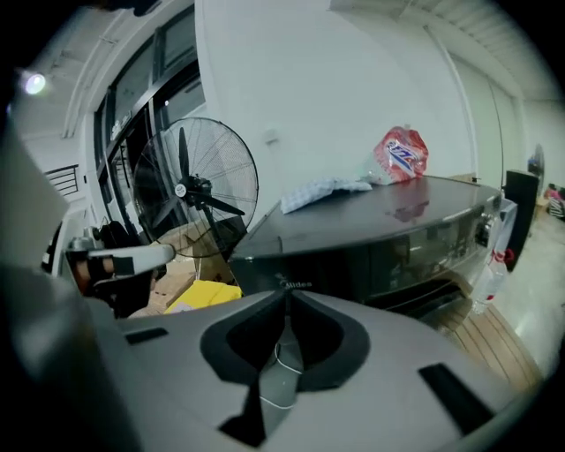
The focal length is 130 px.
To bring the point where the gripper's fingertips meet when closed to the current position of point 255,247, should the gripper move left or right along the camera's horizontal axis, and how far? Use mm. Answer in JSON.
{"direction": "left", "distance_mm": 48}

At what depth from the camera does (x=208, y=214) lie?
29.65 inches

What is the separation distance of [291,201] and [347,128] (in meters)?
0.75

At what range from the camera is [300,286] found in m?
0.18

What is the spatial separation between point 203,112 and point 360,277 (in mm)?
1756

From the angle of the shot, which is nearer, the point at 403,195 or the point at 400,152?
the point at 403,195

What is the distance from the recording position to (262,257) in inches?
7.26

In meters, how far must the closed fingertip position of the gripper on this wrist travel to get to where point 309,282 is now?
0.08

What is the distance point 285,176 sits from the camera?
2.834 feet

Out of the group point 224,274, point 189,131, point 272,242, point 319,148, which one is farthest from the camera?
point 224,274

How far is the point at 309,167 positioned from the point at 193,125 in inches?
28.31

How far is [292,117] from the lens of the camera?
28.33 inches

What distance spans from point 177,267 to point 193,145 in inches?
41.66

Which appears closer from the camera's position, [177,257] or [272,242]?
[272,242]

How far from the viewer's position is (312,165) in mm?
820

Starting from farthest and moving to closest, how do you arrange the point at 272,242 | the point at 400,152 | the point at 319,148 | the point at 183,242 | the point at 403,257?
the point at 183,242
the point at 319,148
the point at 400,152
the point at 272,242
the point at 403,257

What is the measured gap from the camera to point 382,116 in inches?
25.18

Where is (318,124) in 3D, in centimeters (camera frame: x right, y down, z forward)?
(18.7, -63.7, 72.2)

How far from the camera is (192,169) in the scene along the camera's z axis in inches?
24.24

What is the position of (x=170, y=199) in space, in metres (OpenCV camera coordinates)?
(-0.633, -0.136, 0.574)

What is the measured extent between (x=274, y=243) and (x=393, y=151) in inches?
18.36

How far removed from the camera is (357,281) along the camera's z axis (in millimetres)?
162

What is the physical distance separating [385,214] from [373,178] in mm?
265

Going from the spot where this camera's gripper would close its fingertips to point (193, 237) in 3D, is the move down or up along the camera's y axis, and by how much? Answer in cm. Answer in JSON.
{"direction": "down", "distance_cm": 5.4}

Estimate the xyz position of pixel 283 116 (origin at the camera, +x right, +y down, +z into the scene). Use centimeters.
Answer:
(-3.2, -70.3, 72.0)

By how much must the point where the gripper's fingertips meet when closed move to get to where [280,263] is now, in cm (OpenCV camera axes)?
(-0.5, -0.1, 7.2)
